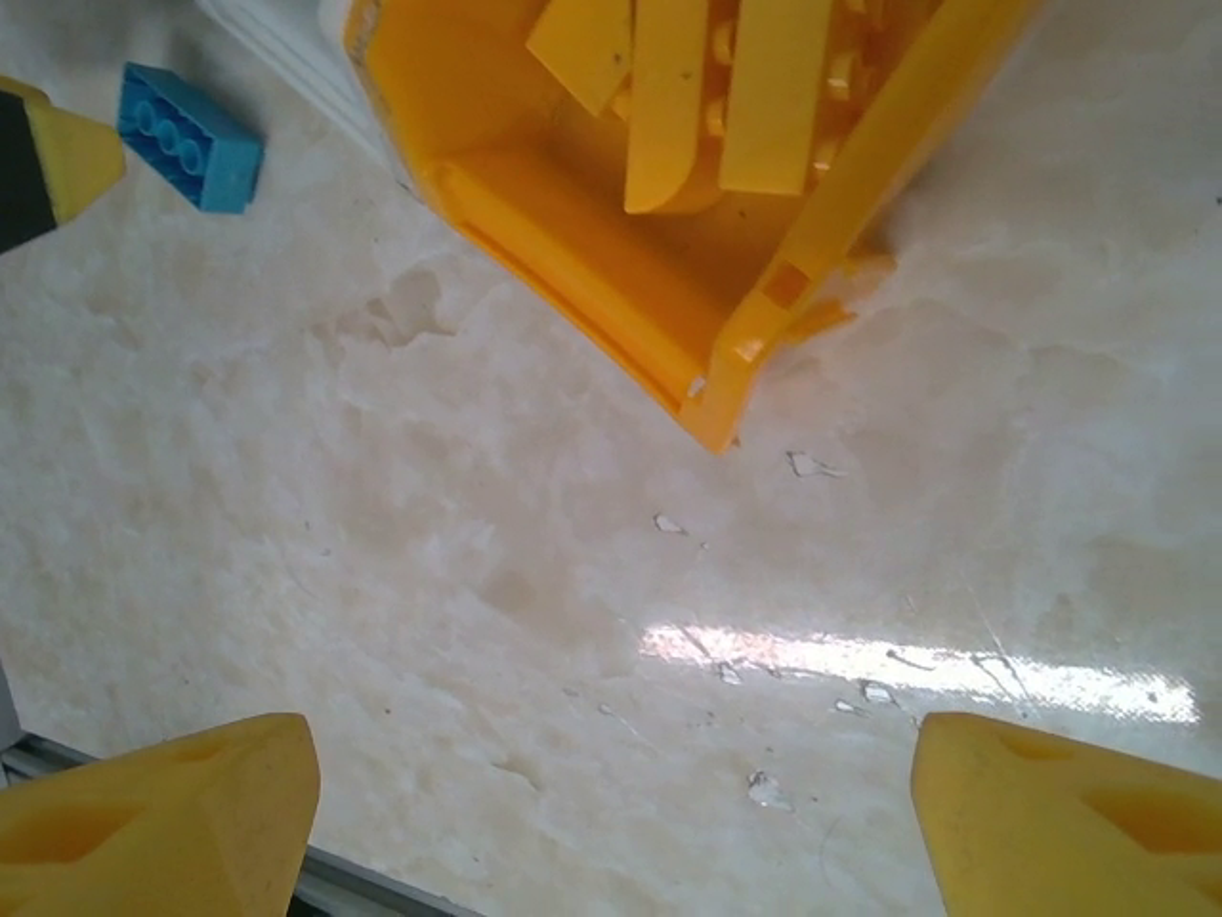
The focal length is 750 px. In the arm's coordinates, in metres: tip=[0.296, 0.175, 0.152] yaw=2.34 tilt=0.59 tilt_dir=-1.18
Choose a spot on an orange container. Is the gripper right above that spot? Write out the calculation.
Orange container: pixel (573, 211)
Where the gripper would land: (881, 489)
Offset right in the picture ≈ -0.084 m
Offset up in the picture ≈ 0.076 m
Picture right, in the arm's axes = (cos(yaw), sin(yaw)) = (cos(2.34), sin(2.34)) = (-0.696, 0.718)
Picture up, in the arm's axes = (-sin(yaw), cos(yaw)) = (-0.718, -0.696)
Move = offset right × picture right + offset up × picture up = -0.084 × (-0.696, 0.718) + 0.076 × (-0.718, -0.696) = (0.004, -0.113) m
New position = tip + move = (0.296, 0.175) + (0.004, -0.113) = (0.300, 0.062) m
Length of the move = √(0.004² + (-0.113)²) = 0.113 m
Lined up (within 0.02 m)? 0.113 ≥ 0.02, so no
